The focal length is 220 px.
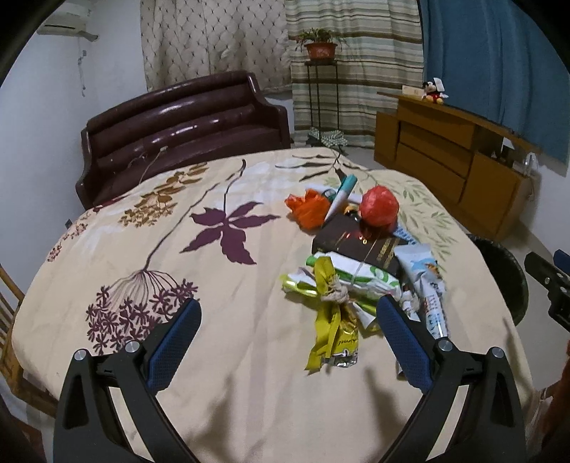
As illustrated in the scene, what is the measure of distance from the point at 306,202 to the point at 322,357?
16.7cm

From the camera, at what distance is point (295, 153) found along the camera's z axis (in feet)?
1.650

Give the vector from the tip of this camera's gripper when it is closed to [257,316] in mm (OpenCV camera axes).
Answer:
(-26, 31, 47)

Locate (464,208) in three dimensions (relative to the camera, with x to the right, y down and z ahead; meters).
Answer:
(1.107, -0.197, 1.042)

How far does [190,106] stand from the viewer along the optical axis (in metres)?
1.664

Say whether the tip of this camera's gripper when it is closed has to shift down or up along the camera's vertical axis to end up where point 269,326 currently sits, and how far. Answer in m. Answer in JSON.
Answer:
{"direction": "down", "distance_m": 0.036}

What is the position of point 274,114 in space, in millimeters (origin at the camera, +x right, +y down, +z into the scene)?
(-120, -1095, 1697)

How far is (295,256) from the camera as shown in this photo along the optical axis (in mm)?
228

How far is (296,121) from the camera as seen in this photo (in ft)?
7.157

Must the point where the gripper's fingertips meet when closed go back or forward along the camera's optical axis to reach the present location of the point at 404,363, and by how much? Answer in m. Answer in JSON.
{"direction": "back", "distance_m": 0.058}

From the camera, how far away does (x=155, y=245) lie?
25.8cm

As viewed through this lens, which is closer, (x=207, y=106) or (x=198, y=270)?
(x=198, y=270)

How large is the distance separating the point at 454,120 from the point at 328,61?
1213 mm

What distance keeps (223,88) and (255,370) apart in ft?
7.888

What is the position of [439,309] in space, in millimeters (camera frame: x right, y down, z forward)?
(112, 52, 128)

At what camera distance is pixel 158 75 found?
1.493 metres

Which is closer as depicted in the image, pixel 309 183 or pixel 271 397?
pixel 271 397

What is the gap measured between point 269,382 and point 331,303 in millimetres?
77

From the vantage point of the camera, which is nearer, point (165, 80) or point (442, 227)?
point (442, 227)

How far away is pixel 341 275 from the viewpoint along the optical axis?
0.174 m

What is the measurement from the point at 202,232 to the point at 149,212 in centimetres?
15.3

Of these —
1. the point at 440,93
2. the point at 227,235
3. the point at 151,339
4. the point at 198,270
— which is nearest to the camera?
the point at 151,339

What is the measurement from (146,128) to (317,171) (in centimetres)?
199.8

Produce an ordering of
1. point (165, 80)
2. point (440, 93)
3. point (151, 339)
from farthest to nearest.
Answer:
point (165, 80)
point (440, 93)
point (151, 339)

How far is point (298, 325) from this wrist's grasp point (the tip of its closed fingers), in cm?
5.2

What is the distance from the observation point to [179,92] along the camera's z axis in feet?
5.122

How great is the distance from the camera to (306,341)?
0.517ft
